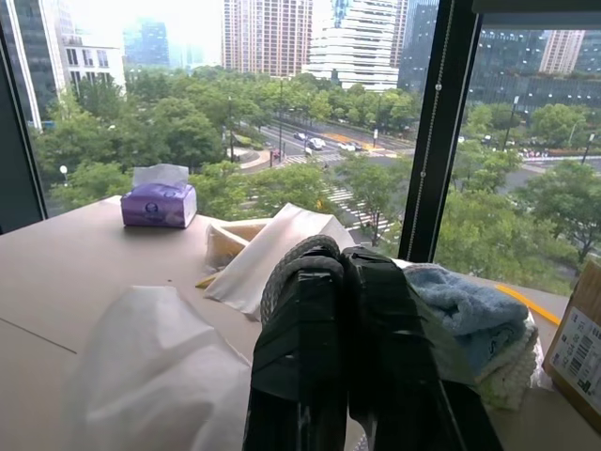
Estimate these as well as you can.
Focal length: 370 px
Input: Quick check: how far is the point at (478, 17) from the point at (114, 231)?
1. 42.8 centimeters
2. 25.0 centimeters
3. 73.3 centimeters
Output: 3. 73.3 centimeters
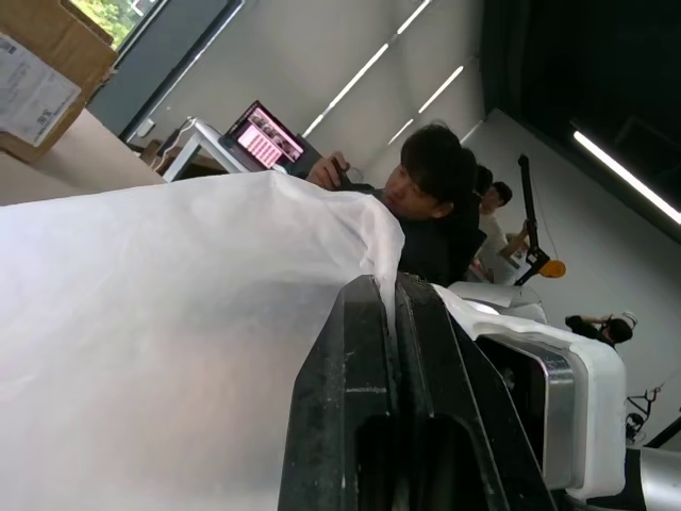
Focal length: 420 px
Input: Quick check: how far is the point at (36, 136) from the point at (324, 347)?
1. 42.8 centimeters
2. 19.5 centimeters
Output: 1. 42.8 centimeters
